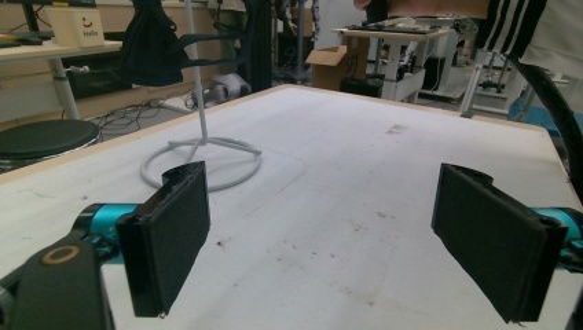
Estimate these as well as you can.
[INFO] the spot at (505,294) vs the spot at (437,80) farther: The spot at (437,80)
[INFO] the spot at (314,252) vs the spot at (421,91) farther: The spot at (421,91)
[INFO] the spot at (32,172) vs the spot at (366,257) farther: The spot at (32,172)
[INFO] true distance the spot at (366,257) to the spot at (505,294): 6.4 in
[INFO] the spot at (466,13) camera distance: 12.0 in
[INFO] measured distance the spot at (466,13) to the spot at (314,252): 11.3 in
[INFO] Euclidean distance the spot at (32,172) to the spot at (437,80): 141.2 in
